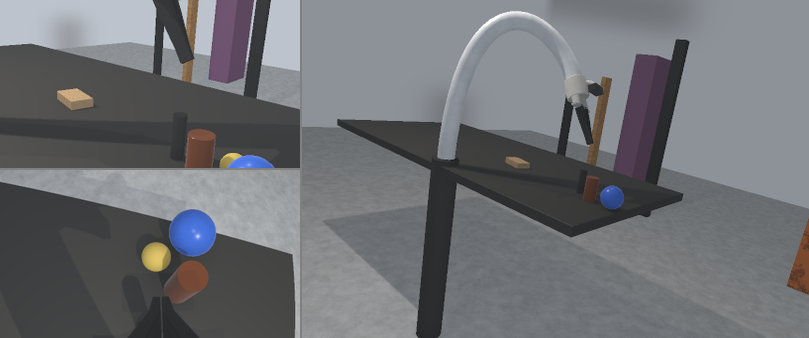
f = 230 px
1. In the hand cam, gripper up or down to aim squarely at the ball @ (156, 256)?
up
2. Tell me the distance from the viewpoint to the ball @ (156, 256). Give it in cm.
30
